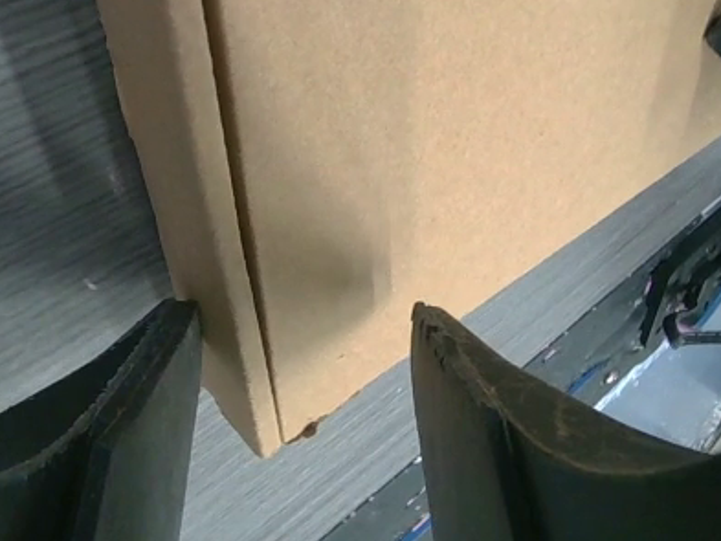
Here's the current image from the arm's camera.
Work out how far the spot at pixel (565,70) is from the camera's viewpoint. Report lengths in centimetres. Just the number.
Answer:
15.9
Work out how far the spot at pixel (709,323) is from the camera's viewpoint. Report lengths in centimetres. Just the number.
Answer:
49.8
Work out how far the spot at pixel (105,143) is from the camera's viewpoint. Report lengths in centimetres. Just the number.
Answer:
12.6
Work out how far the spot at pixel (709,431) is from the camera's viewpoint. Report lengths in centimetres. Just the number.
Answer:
83.6
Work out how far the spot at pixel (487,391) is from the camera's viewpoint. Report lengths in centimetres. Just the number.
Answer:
9.6
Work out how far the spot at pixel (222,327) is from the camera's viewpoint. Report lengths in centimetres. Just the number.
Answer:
13.6
